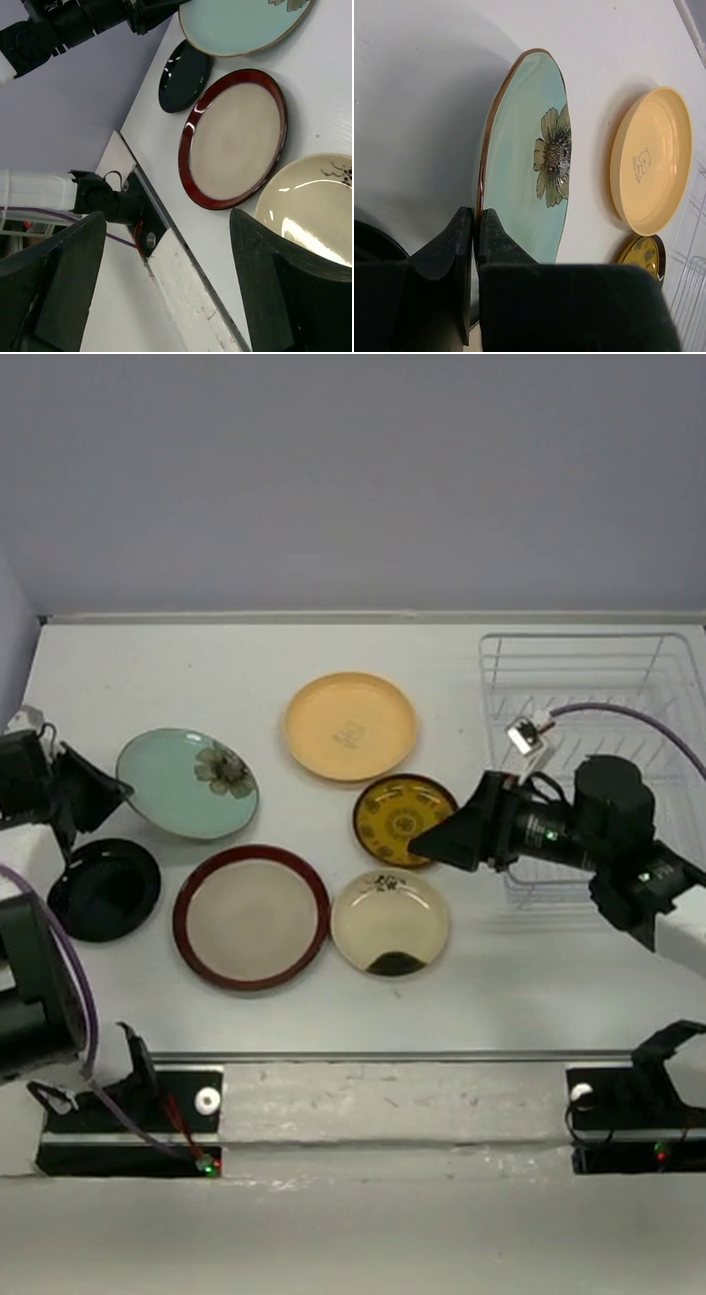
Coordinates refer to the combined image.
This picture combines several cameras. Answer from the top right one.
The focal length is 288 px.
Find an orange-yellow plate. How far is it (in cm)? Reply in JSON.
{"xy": [653, 157], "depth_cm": 41.7}
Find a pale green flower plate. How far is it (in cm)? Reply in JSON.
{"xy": [528, 162], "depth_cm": 21.2}
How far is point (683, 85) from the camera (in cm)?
45.1
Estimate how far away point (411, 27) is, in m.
0.196
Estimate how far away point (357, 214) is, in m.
0.192
